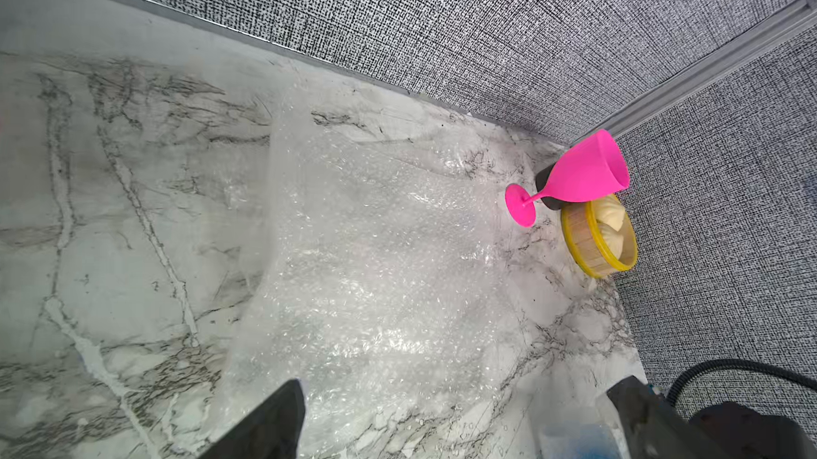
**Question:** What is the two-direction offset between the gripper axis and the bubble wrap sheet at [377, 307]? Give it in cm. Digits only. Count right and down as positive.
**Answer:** -7.9, 13.3

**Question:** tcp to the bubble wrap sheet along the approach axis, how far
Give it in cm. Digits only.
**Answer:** 18.3

